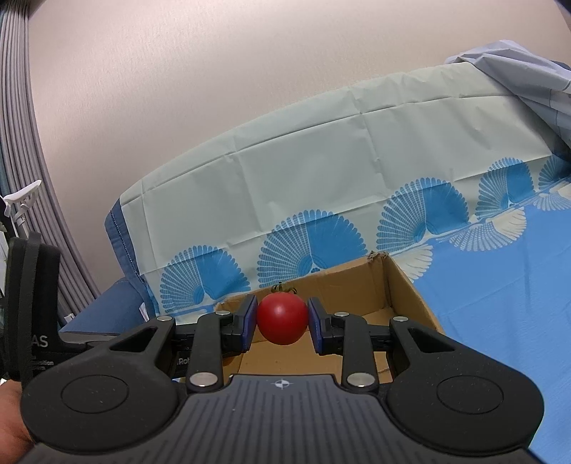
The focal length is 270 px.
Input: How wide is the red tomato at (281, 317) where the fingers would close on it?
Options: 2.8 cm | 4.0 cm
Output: 2.8 cm
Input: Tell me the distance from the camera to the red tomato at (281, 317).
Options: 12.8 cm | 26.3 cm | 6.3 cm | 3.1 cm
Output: 12.8 cm
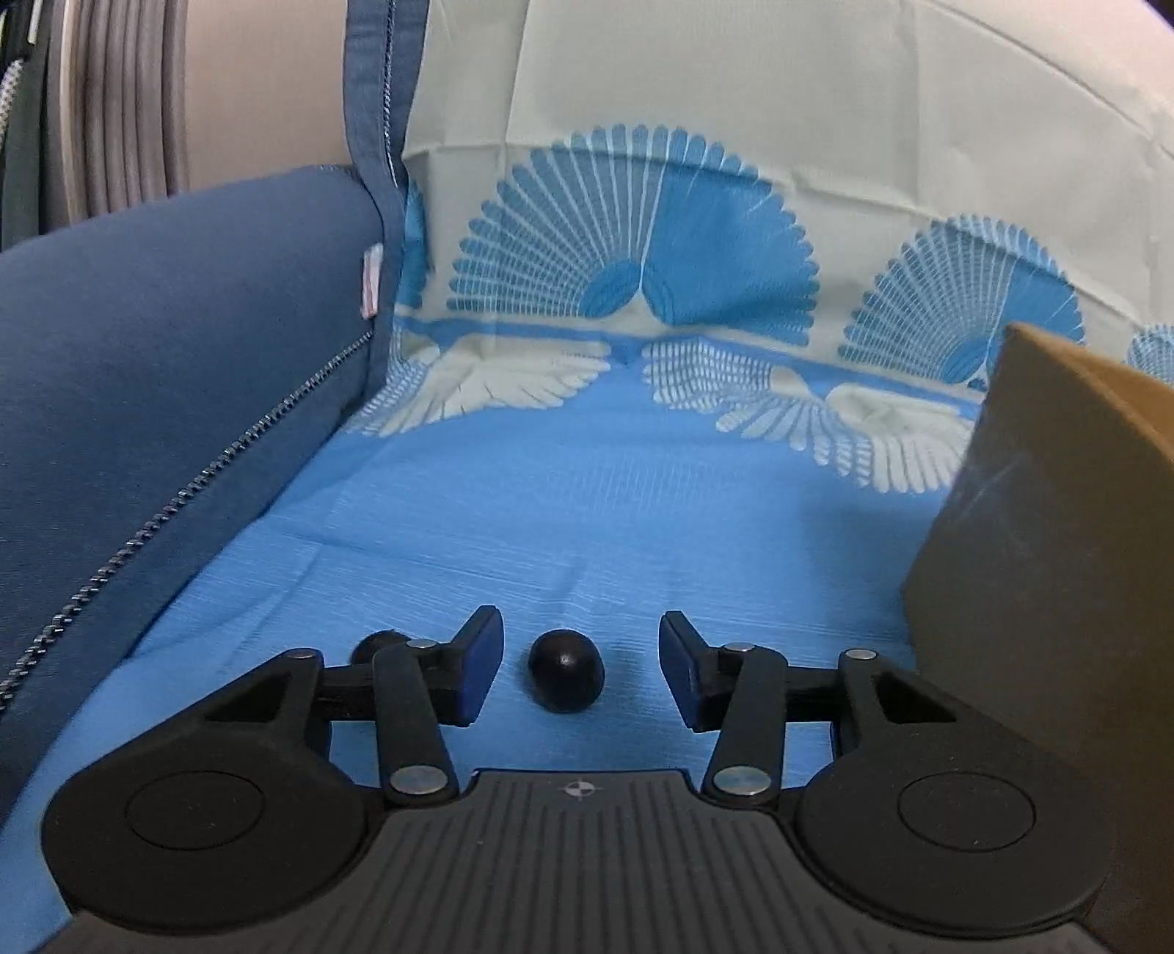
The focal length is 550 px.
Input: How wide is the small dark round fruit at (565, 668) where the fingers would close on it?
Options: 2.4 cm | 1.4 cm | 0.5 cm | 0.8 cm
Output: 2.4 cm
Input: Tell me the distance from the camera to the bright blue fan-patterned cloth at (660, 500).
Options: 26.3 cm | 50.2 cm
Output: 26.3 cm
